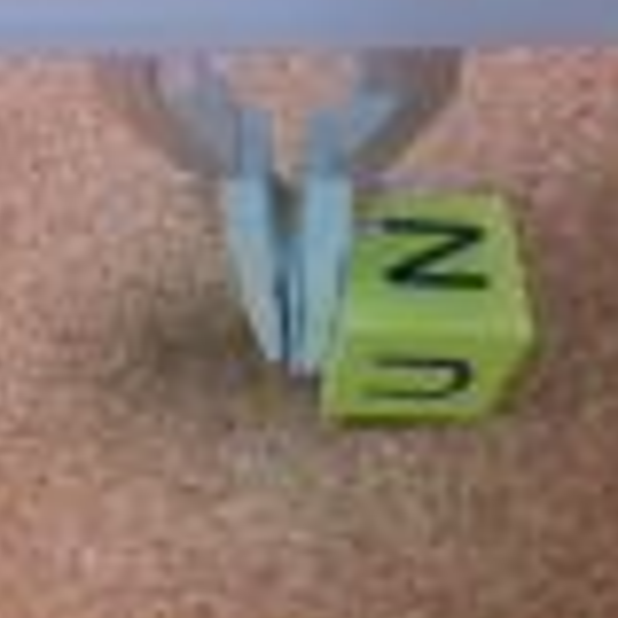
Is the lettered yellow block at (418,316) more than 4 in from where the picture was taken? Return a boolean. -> true
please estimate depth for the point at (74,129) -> Maybe 9.2 in.
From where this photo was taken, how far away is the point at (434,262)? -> 8.4 in.
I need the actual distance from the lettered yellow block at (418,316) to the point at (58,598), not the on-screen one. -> Roughly 4.1 in in a straight line.
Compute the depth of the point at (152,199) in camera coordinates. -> Depth: 8.5 in.
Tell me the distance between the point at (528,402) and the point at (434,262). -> roughly 2.1 in
